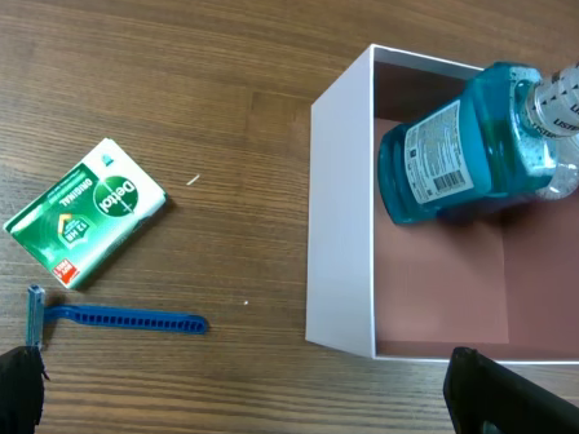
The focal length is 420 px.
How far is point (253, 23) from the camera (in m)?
0.349
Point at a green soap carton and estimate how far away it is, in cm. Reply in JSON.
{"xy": [83, 217], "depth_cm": 26.2}
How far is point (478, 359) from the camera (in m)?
0.083
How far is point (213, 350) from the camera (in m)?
0.295
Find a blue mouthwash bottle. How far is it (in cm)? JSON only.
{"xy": [465, 158], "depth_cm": 25.5}
